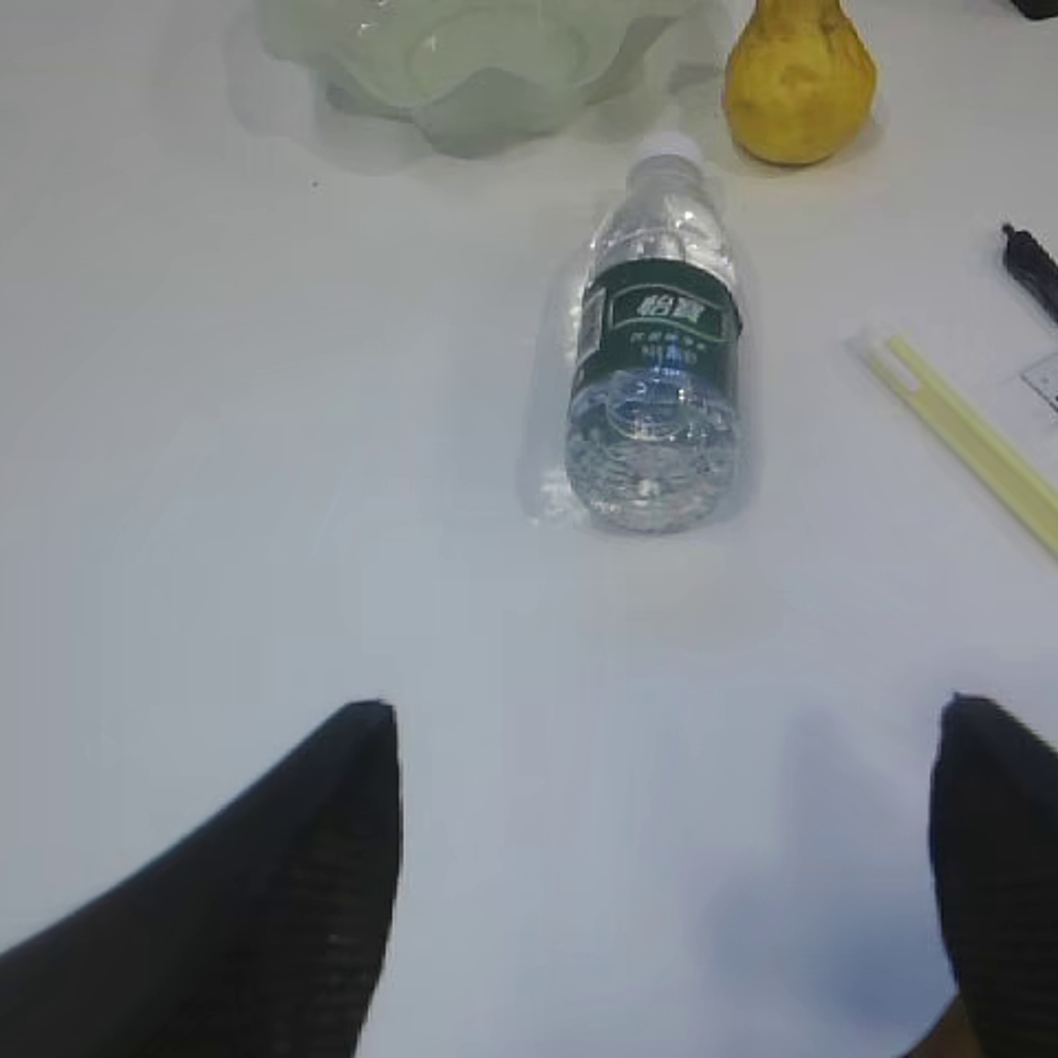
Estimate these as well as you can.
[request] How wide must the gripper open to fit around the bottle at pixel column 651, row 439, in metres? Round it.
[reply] 0.06 metres
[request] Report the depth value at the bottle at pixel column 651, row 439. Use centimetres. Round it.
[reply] 35 centimetres
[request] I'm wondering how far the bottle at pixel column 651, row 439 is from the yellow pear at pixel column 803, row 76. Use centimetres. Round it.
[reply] 21 centimetres
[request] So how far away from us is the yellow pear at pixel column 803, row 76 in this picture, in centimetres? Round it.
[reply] 47 centimetres
